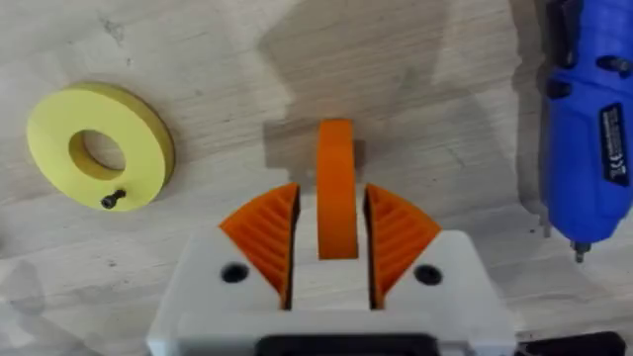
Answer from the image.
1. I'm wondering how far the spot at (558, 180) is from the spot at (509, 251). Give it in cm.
around 8.6 cm
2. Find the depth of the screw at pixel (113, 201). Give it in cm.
around 23.6 cm
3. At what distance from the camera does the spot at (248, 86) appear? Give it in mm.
around 224 mm
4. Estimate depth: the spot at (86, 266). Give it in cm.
around 30.3 cm
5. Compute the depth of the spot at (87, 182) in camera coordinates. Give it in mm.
around 245 mm
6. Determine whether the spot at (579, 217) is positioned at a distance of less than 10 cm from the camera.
no
